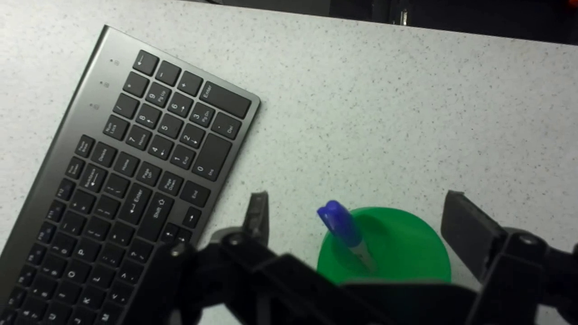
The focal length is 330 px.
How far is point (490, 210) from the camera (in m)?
0.27
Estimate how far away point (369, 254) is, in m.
0.20
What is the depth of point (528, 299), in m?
0.08
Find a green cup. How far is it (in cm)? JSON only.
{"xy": [408, 243], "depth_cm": 19.6}
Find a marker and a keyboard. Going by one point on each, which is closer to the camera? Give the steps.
Marker: pixel (342, 225), depth ≈ 16.5 cm
Keyboard: pixel (128, 178), depth ≈ 26.9 cm
Compare the depths: 16.5 < 26.9
Answer: marker
